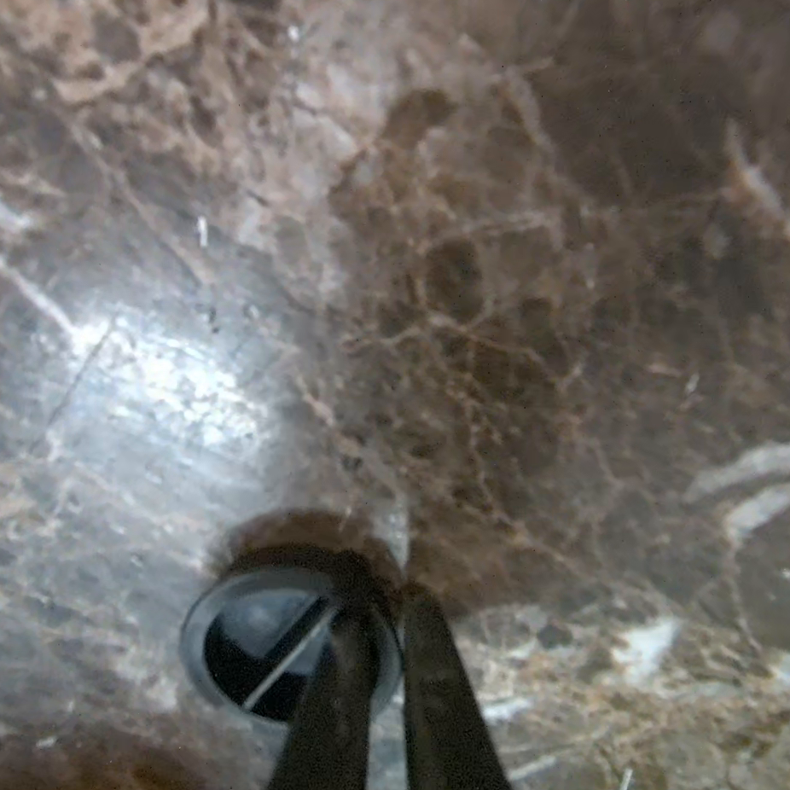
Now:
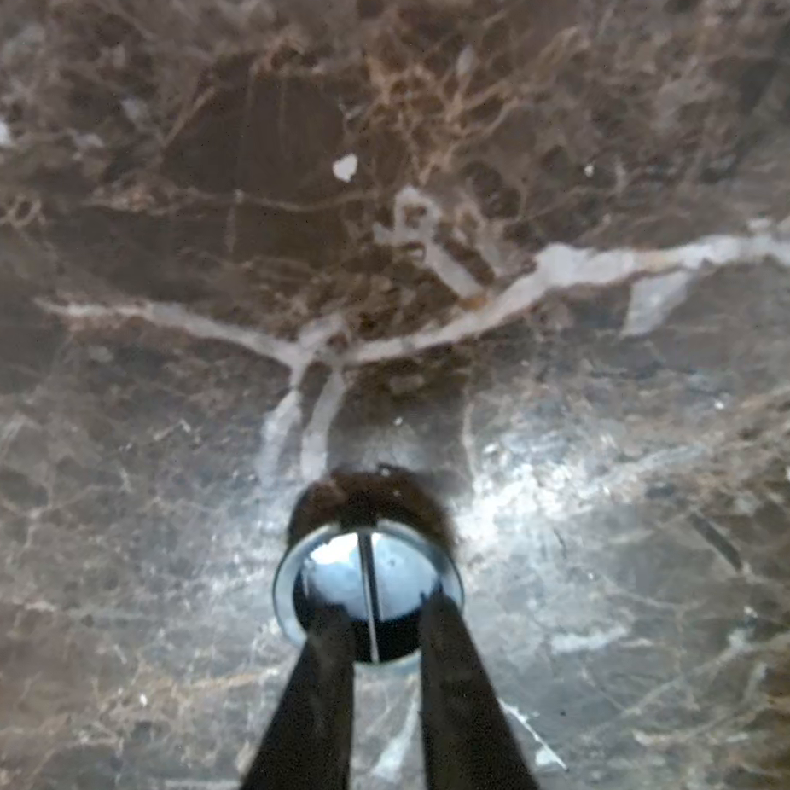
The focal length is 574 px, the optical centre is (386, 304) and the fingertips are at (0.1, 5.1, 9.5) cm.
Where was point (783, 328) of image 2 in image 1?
out of view
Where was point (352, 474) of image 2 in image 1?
[761, 554]
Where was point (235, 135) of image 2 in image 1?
out of view
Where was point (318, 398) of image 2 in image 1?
out of view
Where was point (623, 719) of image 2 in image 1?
out of view
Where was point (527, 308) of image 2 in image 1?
out of view
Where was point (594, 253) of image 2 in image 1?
out of view
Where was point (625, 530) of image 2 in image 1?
out of view
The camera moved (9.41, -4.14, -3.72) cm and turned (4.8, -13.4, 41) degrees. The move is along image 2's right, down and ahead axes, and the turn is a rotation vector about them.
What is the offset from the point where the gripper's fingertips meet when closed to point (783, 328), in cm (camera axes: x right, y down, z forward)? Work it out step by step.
In image 1: out of view, so can't triangulate
Depth by eye ≈ 9.8 cm
Right of the camera = (x - centre x) * depth / focal length = (783 - 386) * 9.8 / 574 = 6.8 cm
Down from the camera = (y - centre y) * depth / focal length = (328 - 304) * 9.8 / 574 = 0.4 cm
Offset = (right, down, depth) - fingertips = (6.8, 0.4, 9.8) - (0.1, 5.1, 9.5) = (6.7, -4.7, 0.3) cm
Between the fingers? no
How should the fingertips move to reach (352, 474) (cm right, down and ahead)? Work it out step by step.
In image 1: (761, 554)
Lens distortion: small
Without the rotation = (761, 554) rotated by (-4.8, 13.4, -41) degrees = (1116, 226)
Parallax in x = 1116 - 352 = 764 px
Pixels from centre = 1116 - 386 = 730 px
Depth = (focal length * move right - pixels from centre * move ahead) / parallax = (574 * 9.41 - 730 * (-3.72)) / 764 = (5401.34 - (-2715.6)) / 764 = 8116.94 / 764 = 10.6 cm
Right of the camera ≈ -0.6 cm
Down from the camera ≈ 2.9 cm
Offset = (right, down, depth) - fingertips = (-0.6, 2.9, 10.6) - (0.1, 5.1, 9.5) = (-0.7, -2.2, 1.1) cm
Between the fingers? no
